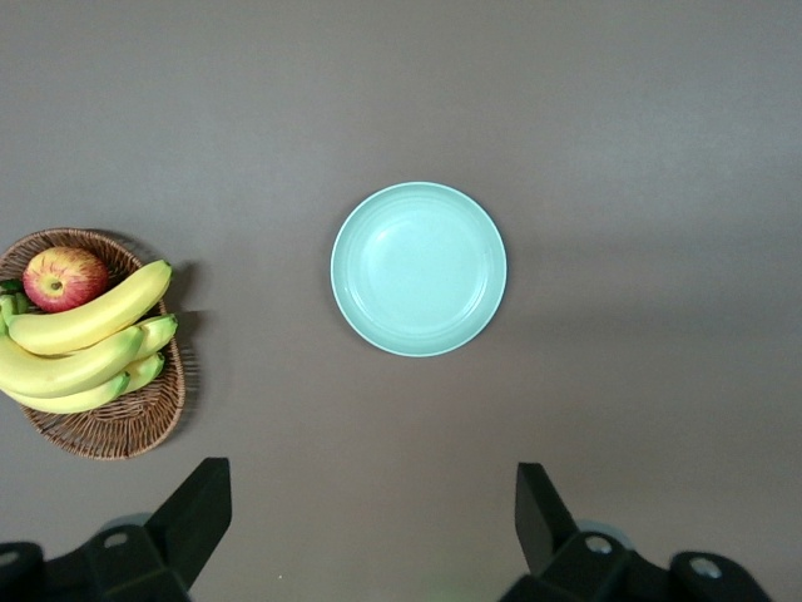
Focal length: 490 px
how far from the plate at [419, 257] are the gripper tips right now roughly 42.2 cm
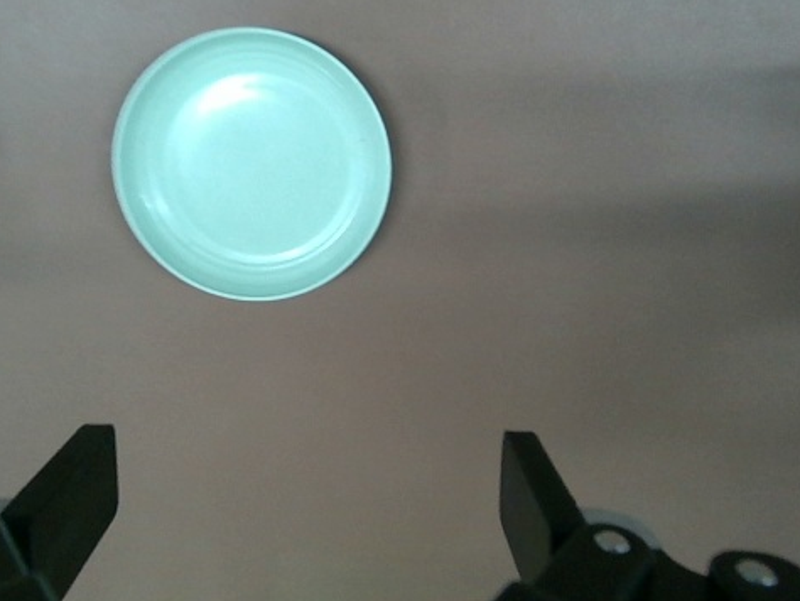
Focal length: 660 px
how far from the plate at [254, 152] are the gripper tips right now roughly 34.9 cm
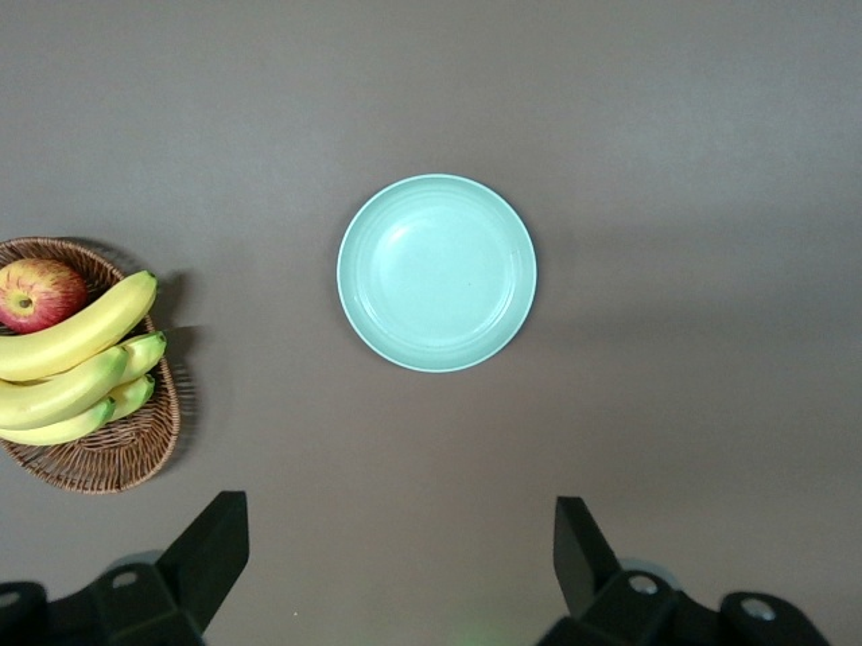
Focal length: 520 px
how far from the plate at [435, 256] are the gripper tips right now roughly 39.8 cm
